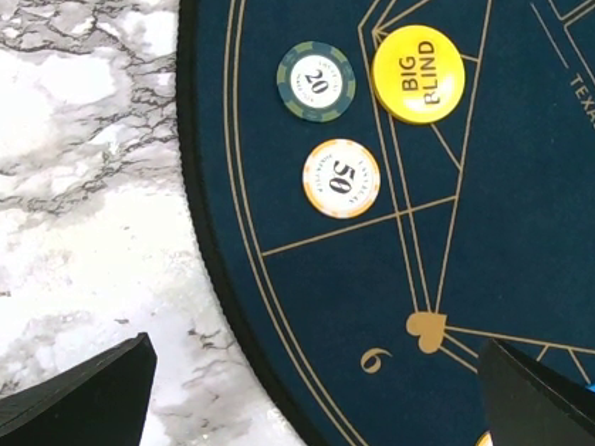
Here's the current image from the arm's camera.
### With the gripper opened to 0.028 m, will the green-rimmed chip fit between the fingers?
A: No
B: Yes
A: No

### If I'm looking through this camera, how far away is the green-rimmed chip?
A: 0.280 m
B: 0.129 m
A: 0.280 m

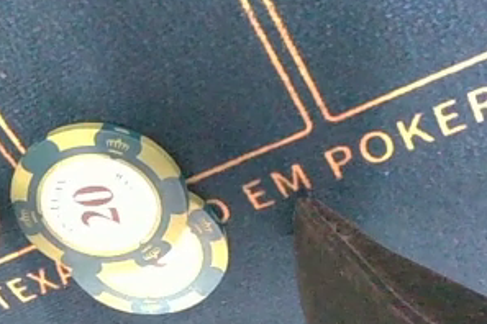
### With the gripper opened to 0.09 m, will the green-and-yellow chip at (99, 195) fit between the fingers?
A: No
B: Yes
B: Yes

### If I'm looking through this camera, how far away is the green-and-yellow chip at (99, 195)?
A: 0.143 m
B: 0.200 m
A: 0.143 m

